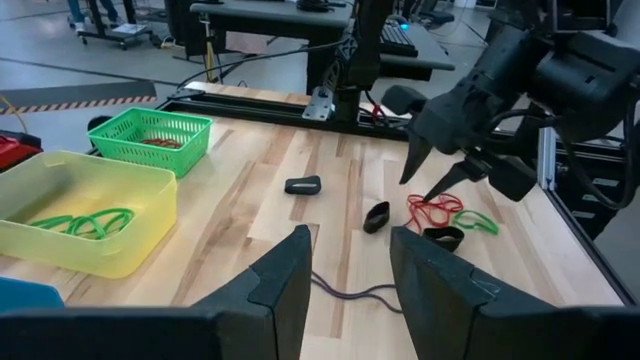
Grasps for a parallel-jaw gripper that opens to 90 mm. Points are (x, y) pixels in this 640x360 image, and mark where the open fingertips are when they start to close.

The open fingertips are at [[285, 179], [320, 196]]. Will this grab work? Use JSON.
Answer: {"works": false, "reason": "slips"}

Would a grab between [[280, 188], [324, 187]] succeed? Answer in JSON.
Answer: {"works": true}

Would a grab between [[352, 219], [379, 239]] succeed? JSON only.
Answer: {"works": false, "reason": "slips"}

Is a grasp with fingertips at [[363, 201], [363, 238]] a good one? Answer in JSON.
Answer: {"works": false, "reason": "slips"}

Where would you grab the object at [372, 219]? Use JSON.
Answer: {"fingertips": [[364, 212], [391, 228]]}

